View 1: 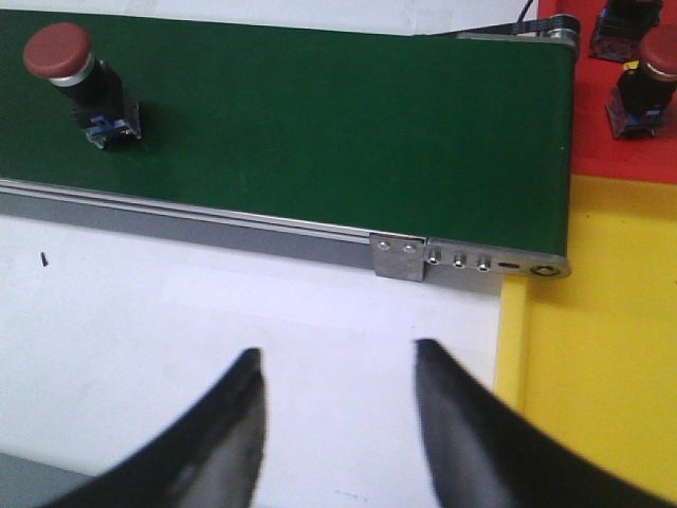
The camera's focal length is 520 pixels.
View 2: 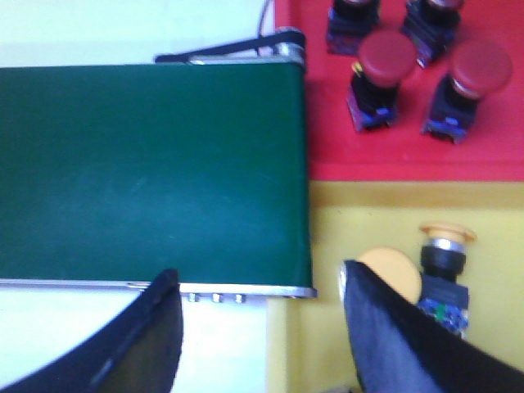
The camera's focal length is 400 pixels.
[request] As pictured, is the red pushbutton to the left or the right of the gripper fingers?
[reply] right
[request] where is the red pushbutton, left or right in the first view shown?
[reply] left
